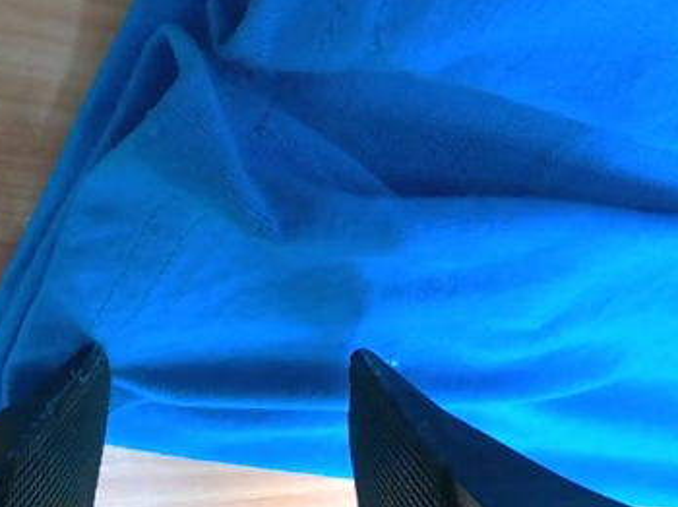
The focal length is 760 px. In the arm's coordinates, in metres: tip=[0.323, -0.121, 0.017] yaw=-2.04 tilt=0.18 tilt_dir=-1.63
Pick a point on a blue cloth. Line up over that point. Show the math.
Blue cloth: at (465, 93)
Spot straight below the gripper: (224, 358)
Gap right in the image ≈ 0.037 m
Gap up in the image ≈ 0.058 m
Image right, in the arm's axes = (cos(yaw), sin(yaw)) = (cos(-2.04), sin(-2.04)) = (-0.452, -0.892)
Image up, in the arm's axes = (-sin(yaw), cos(yaw)) = (0.892, -0.452)
Move = gap right × image right + gap up × image up = 0.037 × (-0.452, -0.892) + 0.058 × (0.892, -0.452) = (0.035, -0.059) m
Target = tip + move = (0.323, -0.121) + (0.035, -0.059) = (0.358, -0.180) m
Length of the move = √(0.035² + (-0.059)²) = 0.069 m
Already lined up (within 0.02 m)? 0.069 ≥ 0.02, so no
